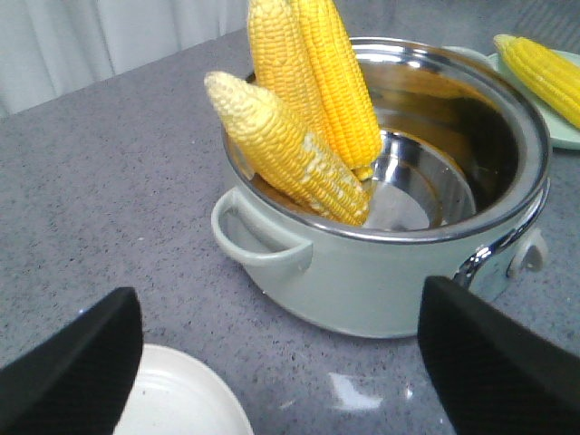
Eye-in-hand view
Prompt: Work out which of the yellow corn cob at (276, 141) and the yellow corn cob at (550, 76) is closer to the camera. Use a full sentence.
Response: Of the yellow corn cob at (276, 141) and the yellow corn cob at (550, 76), the shallower in depth is the yellow corn cob at (276, 141).

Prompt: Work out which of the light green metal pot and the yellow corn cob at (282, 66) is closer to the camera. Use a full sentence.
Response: The light green metal pot and the yellow corn cob at (282, 66) differ in depth, and the closer of them is the yellow corn cob.

